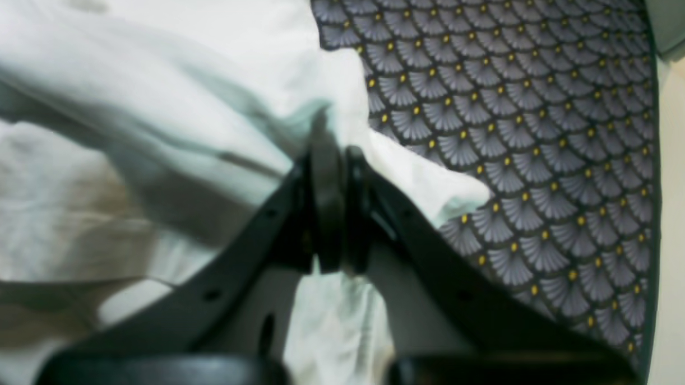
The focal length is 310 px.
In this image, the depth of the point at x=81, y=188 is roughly 143 mm.
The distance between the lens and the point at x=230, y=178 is 155 mm.
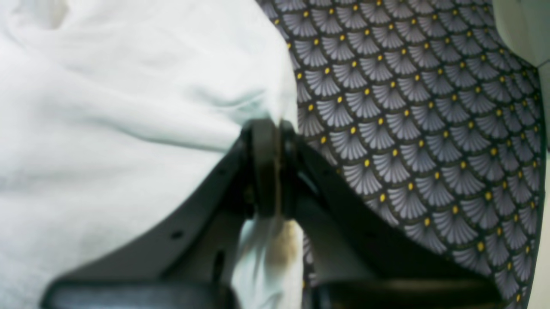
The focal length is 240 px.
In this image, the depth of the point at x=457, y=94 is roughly 213 mm.
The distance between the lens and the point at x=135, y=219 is 134 mm.
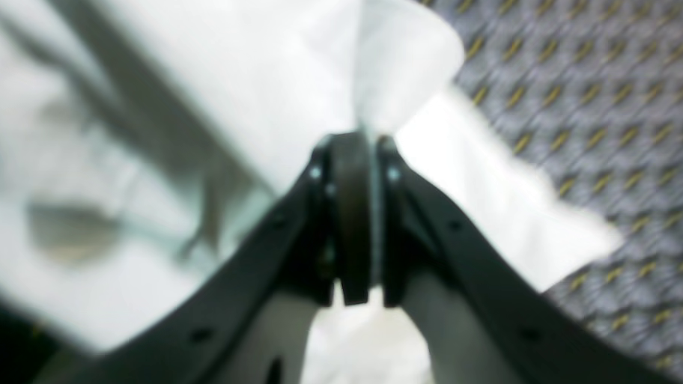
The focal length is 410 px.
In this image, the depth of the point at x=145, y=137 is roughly 183 mm.
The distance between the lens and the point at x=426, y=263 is 83 mm.
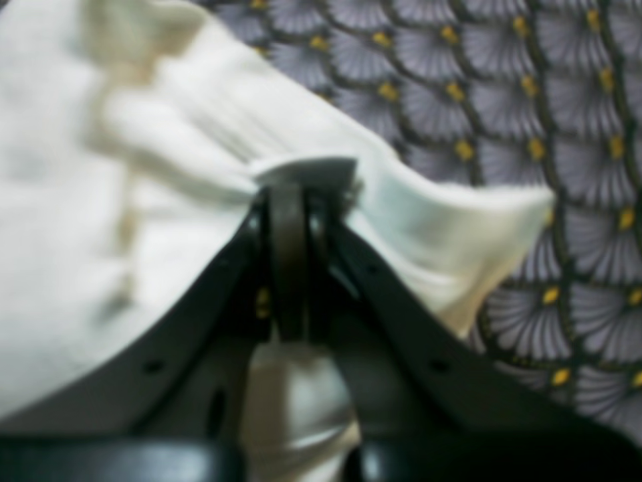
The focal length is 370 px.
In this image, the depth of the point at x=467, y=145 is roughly 152 mm.
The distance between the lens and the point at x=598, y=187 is 145 mm.
